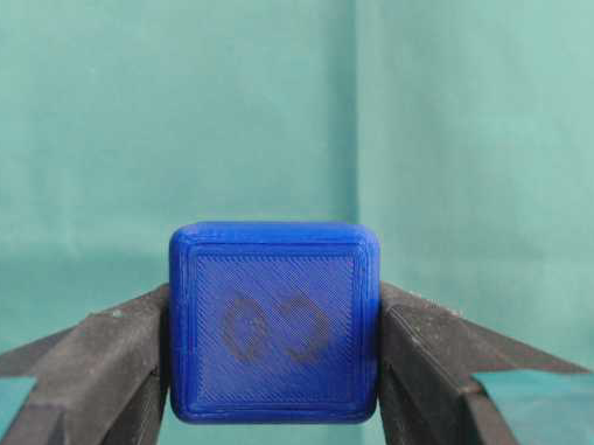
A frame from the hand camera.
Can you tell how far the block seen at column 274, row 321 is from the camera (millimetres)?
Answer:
I'd estimate 146 mm.
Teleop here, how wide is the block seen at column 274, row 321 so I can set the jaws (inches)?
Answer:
Around 1.6 in across.
